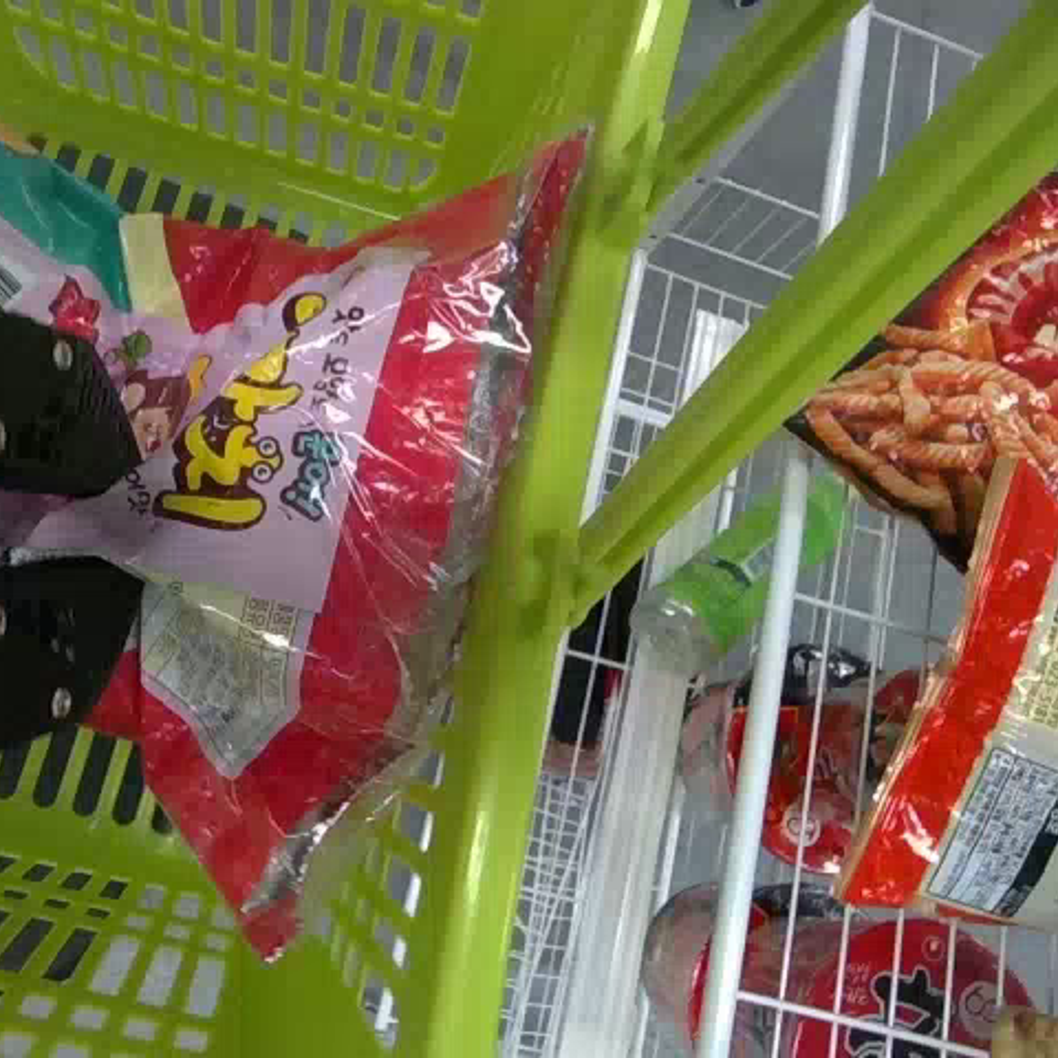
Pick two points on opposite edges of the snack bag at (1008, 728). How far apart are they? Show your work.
Physical size ~ 16.7 cm
Edges: (983, 919), (1043, 477)
Size in the image = sqrt((1043 - 983)**2 + (919 - 477)**2) = 446 px
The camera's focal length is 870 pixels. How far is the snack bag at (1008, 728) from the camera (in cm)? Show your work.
Depth = focal length * physical size / size in the image = 870 * 16.7 / 446 = 32.6 cm
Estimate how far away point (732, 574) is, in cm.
61.6
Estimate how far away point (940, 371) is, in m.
0.357
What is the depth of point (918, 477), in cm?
36.2
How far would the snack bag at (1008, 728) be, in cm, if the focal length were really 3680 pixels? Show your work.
Depth = focal length * physical size / size in the image = 3680 * 16.7 / 446 = 137.8 cm
